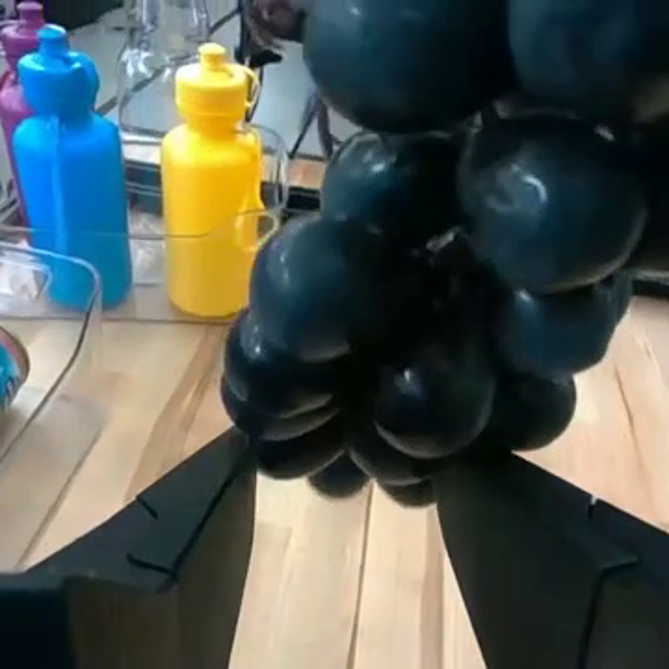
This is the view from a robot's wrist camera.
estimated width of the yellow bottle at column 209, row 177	69 mm
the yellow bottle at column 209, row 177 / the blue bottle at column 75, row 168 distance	90 mm
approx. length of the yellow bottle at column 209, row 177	195 mm
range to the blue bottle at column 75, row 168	404 mm
